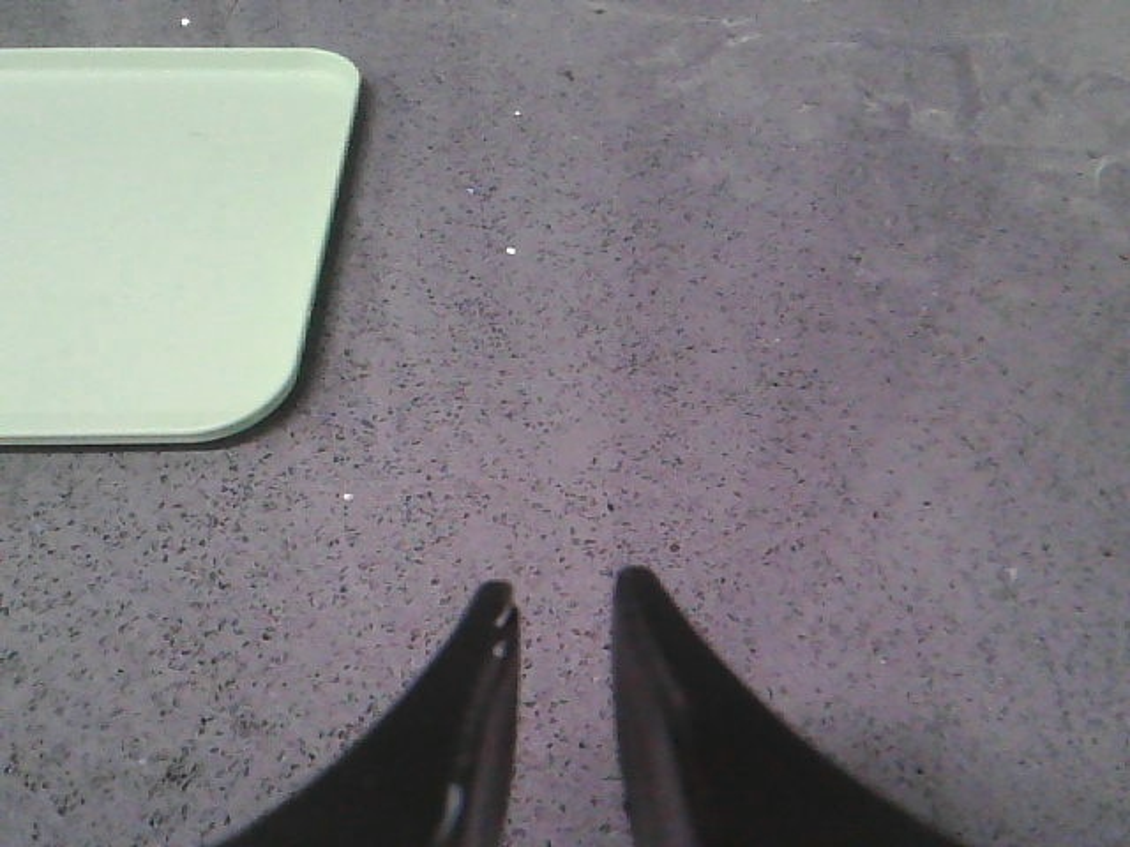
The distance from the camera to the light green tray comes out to 40.6 centimetres.
